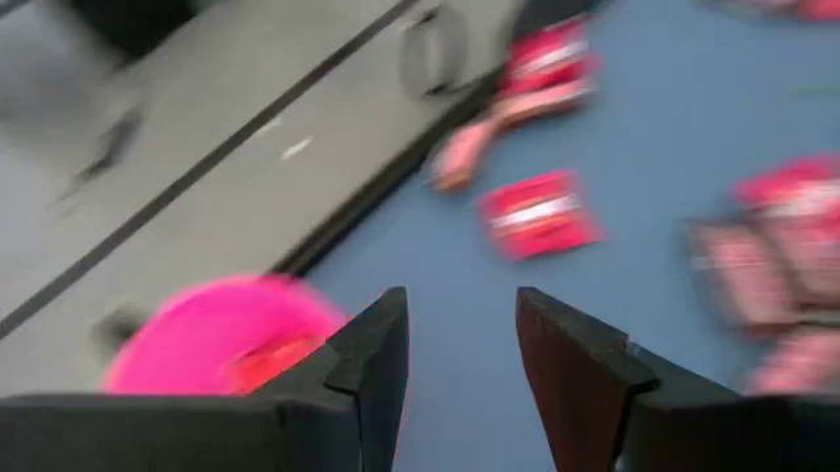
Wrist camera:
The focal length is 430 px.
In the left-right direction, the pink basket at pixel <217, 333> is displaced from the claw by 15.2 cm left.
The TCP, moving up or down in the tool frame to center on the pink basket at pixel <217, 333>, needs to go 10.4 cm down.
